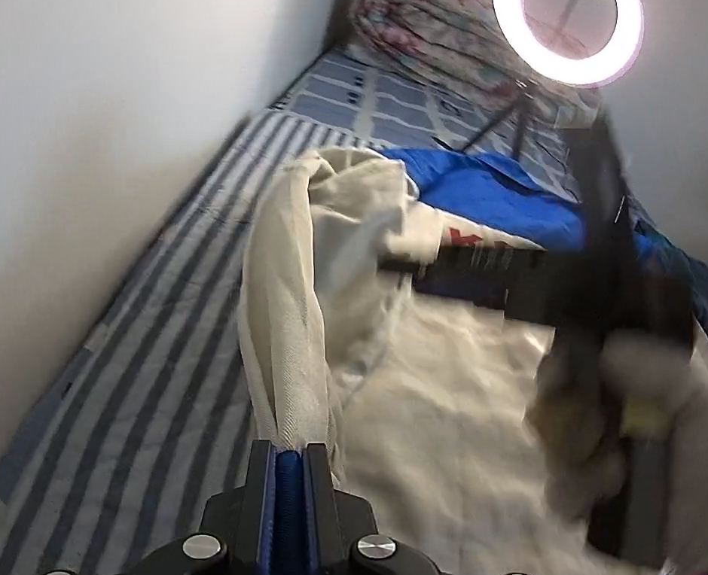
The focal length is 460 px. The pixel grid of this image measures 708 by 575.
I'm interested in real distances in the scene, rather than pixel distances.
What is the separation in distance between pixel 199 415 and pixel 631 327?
269 mm

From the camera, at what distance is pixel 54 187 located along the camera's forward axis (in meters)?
0.241

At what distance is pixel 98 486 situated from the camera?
0.232 metres

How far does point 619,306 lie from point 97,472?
0.310 meters

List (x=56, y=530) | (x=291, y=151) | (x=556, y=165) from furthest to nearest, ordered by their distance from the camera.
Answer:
1. (x=556, y=165)
2. (x=291, y=151)
3. (x=56, y=530)

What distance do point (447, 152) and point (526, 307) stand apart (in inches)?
22.78

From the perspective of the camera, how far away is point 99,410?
0.269 meters

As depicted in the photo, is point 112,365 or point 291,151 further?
point 291,151

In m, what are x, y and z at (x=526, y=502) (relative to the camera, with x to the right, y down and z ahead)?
(0.144, 0.166, 0.321)

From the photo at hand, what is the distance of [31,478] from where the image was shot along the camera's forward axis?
0.721 feet

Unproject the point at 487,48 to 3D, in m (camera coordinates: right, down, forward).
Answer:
(0.413, -0.707, 1.185)

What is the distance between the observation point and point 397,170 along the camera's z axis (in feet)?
1.184

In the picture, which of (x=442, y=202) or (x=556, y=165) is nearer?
(x=442, y=202)

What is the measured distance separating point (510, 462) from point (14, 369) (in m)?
0.386

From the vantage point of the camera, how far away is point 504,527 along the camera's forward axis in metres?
0.300

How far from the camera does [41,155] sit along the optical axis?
0.706ft

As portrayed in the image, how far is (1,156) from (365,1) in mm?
1200

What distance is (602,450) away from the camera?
7.40 inches

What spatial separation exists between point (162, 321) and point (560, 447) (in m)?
0.297

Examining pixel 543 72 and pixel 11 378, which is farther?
pixel 543 72

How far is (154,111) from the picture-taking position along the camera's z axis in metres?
0.353

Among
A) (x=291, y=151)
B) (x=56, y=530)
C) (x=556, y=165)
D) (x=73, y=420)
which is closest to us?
(x=56, y=530)

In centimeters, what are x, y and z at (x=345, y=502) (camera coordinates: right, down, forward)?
(-0.1, 5.2, 10.2)
